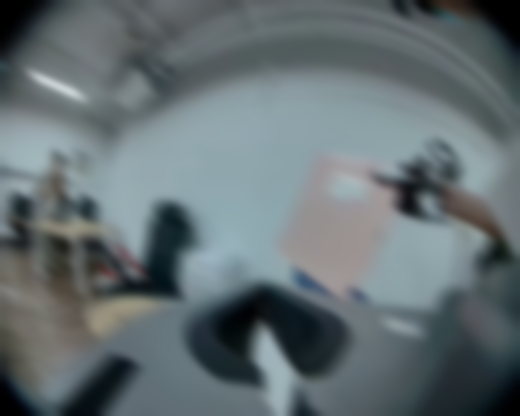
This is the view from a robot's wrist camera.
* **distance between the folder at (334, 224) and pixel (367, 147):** 87.6 cm.
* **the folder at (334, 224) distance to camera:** 27.6 cm.
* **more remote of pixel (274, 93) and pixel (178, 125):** Pixel (178, 125).
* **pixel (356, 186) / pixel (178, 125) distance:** 190.7 cm.
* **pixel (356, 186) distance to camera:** 26.3 cm.
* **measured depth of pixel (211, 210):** 105.8 cm.
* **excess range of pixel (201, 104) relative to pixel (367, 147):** 53.5 cm.
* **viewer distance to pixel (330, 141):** 82.3 cm.
